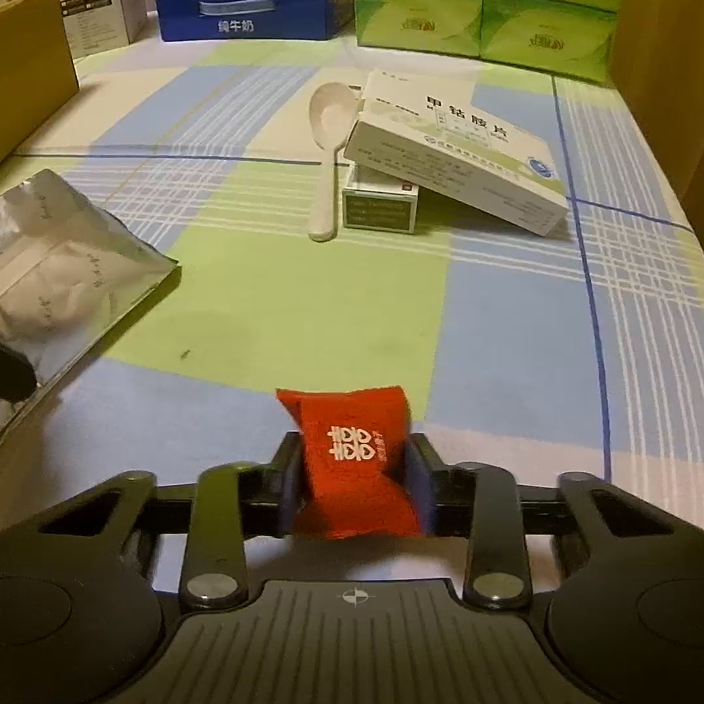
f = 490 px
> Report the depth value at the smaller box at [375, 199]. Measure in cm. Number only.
24.3
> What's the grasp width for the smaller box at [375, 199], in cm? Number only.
3.9
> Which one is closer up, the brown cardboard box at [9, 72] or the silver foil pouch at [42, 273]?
silver foil pouch
